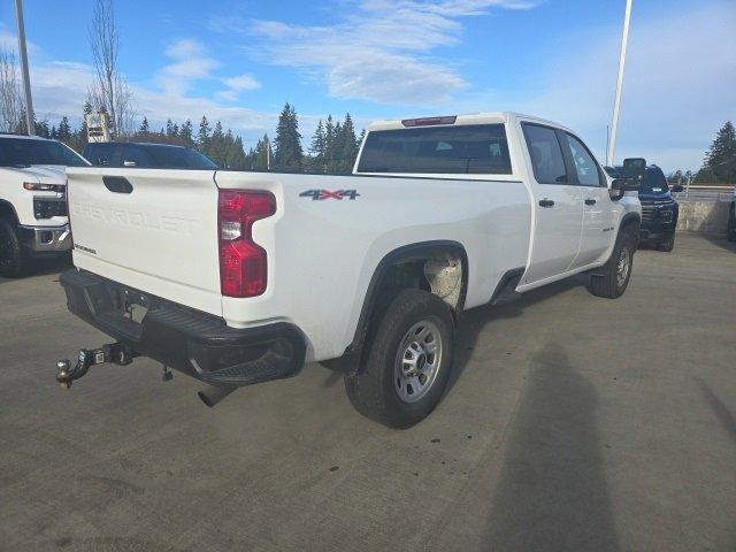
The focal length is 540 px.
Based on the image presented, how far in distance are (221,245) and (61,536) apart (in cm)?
140

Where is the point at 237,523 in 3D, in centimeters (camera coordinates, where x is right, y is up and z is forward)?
(-58, -110, 240)

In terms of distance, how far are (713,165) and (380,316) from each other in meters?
70.1

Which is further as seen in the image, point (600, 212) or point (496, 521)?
point (600, 212)

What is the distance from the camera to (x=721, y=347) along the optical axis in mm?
4844

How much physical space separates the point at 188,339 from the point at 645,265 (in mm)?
9153

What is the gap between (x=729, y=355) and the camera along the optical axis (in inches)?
182

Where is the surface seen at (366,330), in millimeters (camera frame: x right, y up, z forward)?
(-9, -284, 2820)

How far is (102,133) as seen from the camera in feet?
49.3

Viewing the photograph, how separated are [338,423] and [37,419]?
184cm

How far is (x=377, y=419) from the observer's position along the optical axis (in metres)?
3.09

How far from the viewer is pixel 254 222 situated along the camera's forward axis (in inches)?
89.0

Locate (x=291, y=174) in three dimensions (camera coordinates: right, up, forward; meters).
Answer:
(-0.33, 0.45, 2.37)

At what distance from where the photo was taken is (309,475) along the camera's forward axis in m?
2.78

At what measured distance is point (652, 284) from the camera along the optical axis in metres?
7.71

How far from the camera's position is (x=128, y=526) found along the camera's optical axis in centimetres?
237

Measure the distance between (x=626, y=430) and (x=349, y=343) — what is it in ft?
6.05

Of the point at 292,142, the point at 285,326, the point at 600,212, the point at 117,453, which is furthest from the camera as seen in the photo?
the point at 292,142

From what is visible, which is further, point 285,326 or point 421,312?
point 421,312

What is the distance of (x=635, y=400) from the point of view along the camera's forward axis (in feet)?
12.1

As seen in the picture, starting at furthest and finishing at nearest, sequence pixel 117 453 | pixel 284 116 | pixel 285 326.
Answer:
pixel 284 116
pixel 117 453
pixel 285 326

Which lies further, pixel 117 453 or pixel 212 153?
pixel 212 153

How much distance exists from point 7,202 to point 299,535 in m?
6.40
